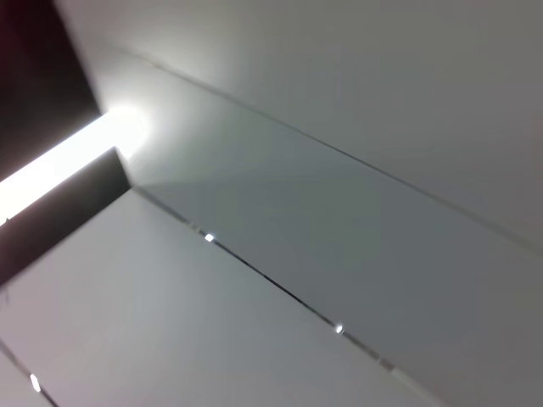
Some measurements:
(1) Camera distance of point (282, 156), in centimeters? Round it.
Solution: 72 centimeters.
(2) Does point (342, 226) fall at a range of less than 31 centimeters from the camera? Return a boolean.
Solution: False
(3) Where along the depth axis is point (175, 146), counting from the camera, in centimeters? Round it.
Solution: 92 centimeters.
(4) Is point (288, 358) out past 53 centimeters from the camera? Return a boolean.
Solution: True
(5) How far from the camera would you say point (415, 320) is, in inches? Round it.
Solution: 29 inches.
